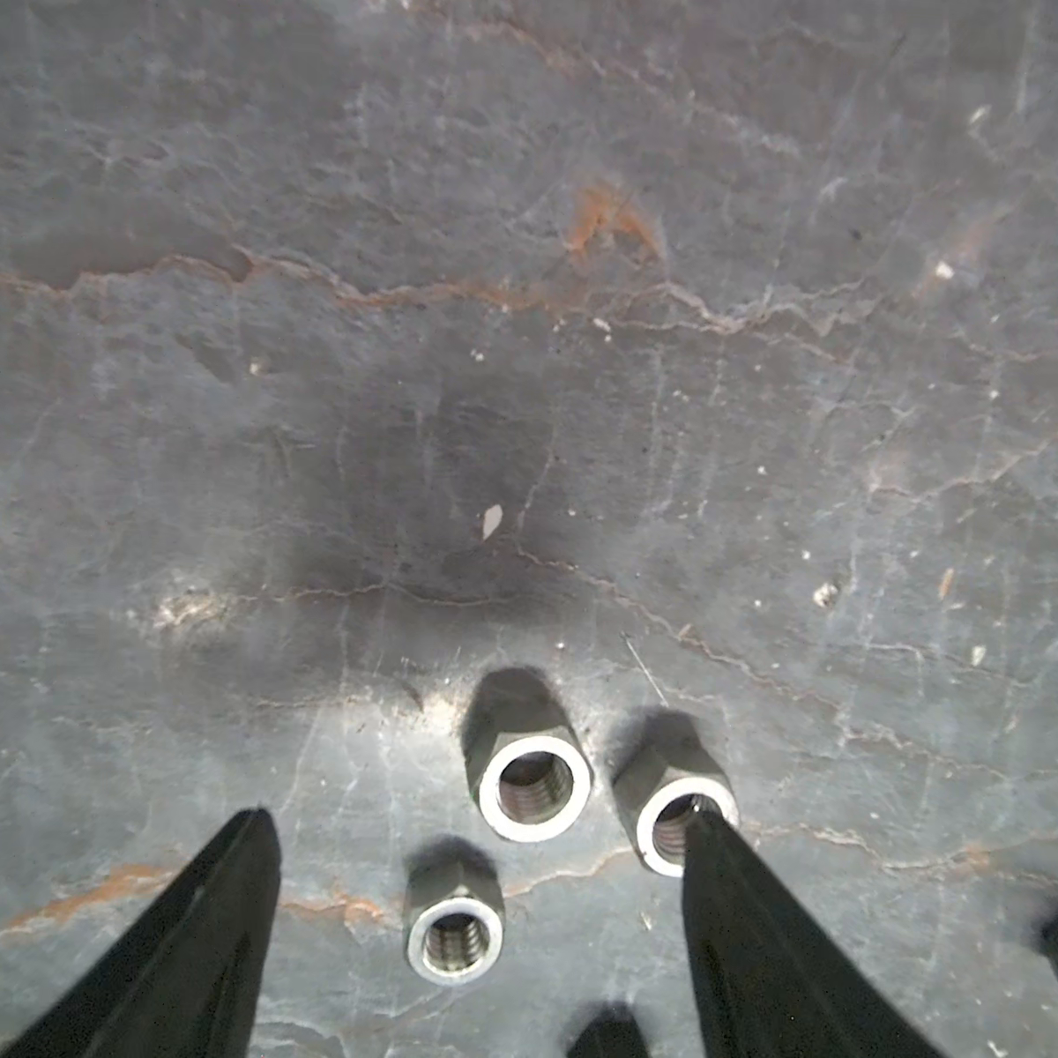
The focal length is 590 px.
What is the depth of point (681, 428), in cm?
12.4
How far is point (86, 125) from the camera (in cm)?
10.0
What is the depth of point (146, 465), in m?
0.112
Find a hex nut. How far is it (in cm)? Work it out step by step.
Position in the image: (529, 773)
Endpoints: (468, 782), (571, 731)
Apparent size = √((571 − 468)² + (782 − 731)²) = 115 px
Actual size ≈ 2.4 cm
Depth = focal length × actual size ÷ apparent size = 590 × 2.4 ÷ 115 = 12.3 cm
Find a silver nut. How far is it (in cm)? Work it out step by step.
Position in the image: (453, 912)
Endpoints: (406, 921), (502, 921)
Apparent size = 502 − 406 = 96 px
Actual size ≈ 2.1 cm
Depth = focal length × actual size ÷ apparent size = 590 × 2.1 ÷ 96 = 12.9 cm
